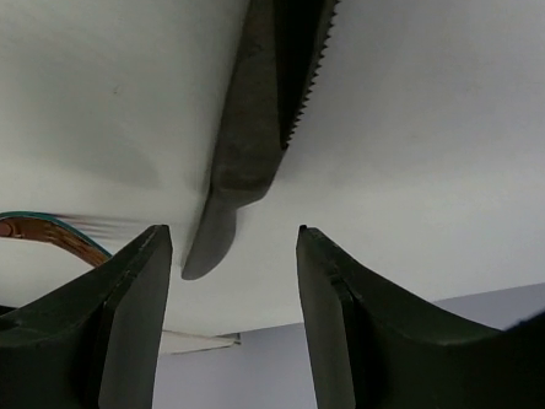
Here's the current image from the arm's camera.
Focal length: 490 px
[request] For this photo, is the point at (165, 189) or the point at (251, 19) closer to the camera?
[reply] the point at (251, 19)
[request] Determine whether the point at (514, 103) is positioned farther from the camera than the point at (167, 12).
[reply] yes
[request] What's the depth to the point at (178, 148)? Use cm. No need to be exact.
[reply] roughly 13 centimeters
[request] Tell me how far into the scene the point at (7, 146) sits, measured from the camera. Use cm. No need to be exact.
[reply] roughly 12 centimeters
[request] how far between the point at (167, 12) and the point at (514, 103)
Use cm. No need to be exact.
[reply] roughly 9 centimeters
